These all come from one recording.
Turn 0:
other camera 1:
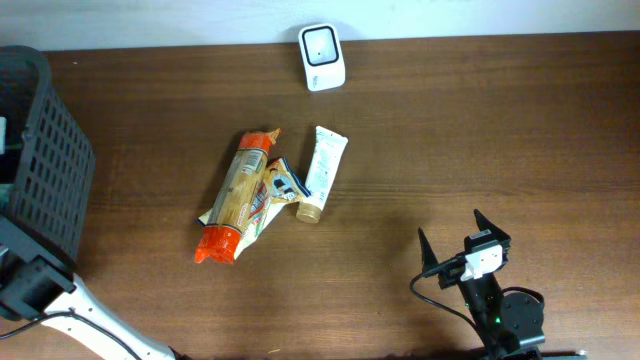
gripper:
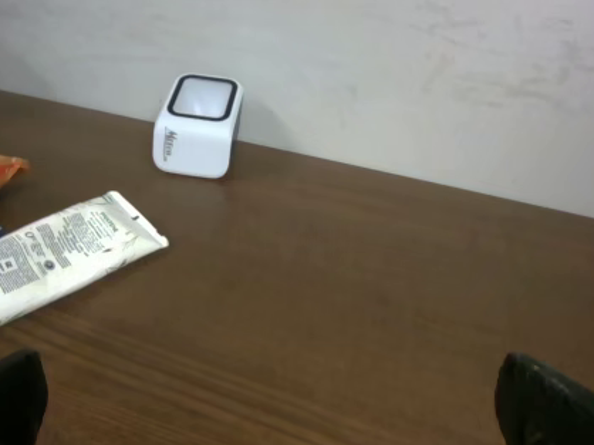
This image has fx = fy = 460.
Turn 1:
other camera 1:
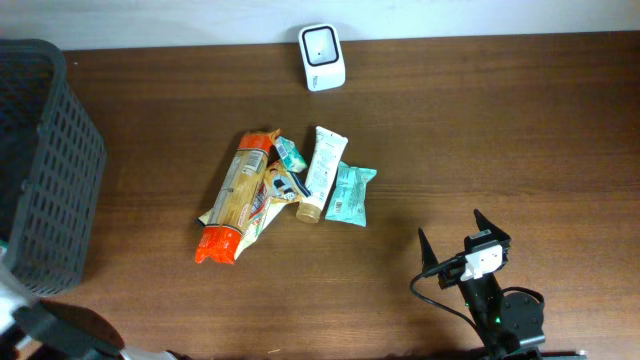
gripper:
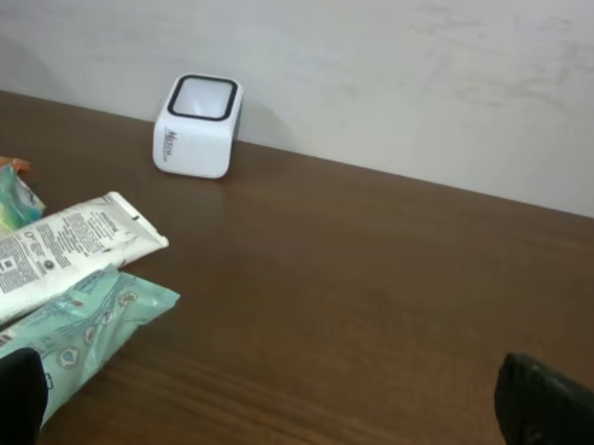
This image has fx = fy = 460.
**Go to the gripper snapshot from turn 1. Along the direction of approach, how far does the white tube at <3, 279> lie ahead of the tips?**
7.3 in

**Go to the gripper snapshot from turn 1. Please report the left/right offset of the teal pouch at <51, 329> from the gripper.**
5.2 in left

